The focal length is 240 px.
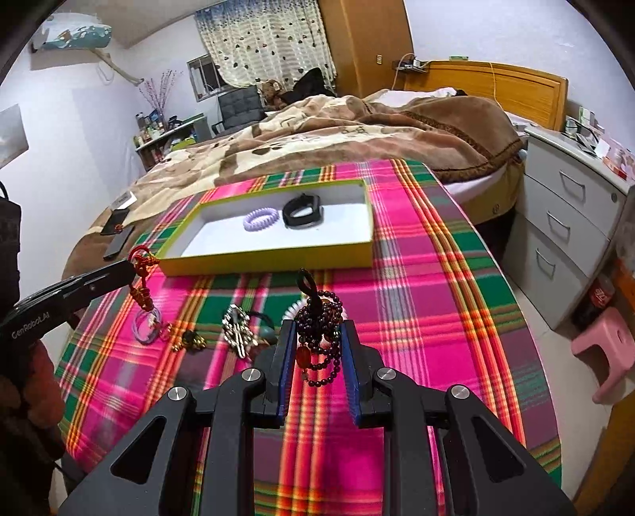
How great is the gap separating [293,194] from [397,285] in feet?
0.71

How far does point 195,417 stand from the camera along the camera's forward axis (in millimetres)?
62

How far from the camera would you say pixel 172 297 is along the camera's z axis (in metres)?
0.27

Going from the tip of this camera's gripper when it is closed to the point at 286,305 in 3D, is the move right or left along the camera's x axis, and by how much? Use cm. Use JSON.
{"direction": "left", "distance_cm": 2.9}

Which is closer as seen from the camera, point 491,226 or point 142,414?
point 142,414

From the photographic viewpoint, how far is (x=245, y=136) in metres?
1.14

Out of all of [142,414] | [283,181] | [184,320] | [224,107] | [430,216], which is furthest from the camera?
[224,107]

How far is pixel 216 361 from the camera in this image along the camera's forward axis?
0.19m

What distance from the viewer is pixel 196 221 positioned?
0.38 metres

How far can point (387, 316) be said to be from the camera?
20.0cm

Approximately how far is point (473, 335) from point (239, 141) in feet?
4.12

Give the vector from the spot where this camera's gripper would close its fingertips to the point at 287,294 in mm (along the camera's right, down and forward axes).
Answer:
(-29, -8, 111)

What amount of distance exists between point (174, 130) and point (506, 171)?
264.3 cm

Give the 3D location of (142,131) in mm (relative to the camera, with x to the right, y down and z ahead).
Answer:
(-1876, -1453, 1845)

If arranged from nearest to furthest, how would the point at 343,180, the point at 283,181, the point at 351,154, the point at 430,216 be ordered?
the point at 430,216 → the point at 343,180 → the point at 283,181 → the point at 351,154

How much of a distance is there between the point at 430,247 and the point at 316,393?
19.2cm

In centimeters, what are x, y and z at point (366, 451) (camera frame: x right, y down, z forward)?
(3.3, 12.0, 12.2)

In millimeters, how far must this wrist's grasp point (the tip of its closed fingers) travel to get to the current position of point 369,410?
66

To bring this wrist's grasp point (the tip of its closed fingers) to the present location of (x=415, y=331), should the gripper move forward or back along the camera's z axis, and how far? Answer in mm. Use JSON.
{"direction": "forward", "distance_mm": 54}

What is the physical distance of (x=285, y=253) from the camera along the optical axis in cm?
24.5

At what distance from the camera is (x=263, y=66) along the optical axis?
1.90m

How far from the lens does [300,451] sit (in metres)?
0.13

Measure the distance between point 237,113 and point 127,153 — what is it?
4.019ft

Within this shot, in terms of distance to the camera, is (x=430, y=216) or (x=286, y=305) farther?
(x=430, y=216)

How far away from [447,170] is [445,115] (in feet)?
1.12

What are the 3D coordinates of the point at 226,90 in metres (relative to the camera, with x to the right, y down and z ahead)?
(-0.971, -1.909, 2.014)

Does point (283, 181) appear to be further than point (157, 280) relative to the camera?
Yes
